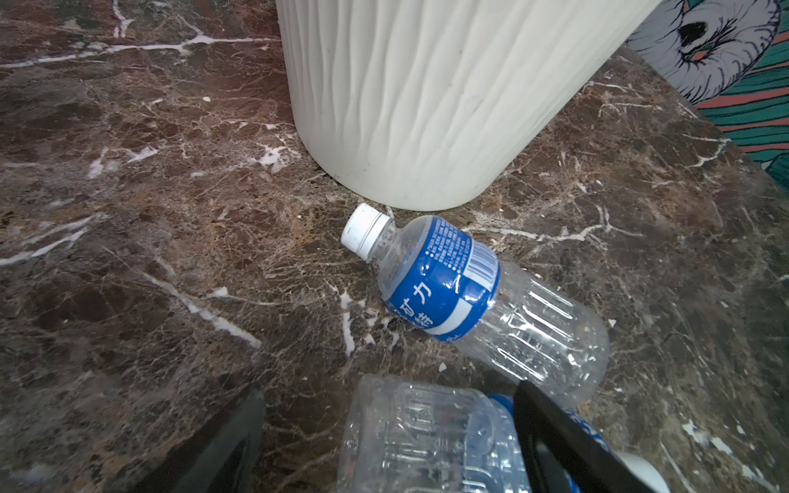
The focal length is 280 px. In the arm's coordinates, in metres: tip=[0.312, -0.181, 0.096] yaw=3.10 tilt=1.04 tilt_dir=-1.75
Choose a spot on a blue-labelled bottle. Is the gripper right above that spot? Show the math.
Blue-labelled bottle: pixel (467, 296)
Where the gripper would land: (370, 402)
Error right in the picture ≈ 0.050 m
Error up in the picture ≈ 0.046 m
Picture right, in the arm's axes = (cos(yaw), sin(yaw)) = (cos(3.10), sin(3.10)) = (-0.999, 0.042)
Picture up, in the arm's axes = (-sin(yaw), cos(yaw)) = (-0.042, -0.999)
Move = error right * picture right + error up * picture up = 0.050 * (-0.999, 0.042) + 0.046 * (-0.042, -0.999) = (-0.052, -0.044) m
New position = tip + move = (0.312, -0.181) + (-0.052, -0.044) = (0.260, -0.225) m
Distance to move = sqrt((-0.052)^2 + (-0.044)^2) = 0.068 m
Lined up (within 0.02 m)? 0.068 >= 0.02, so no
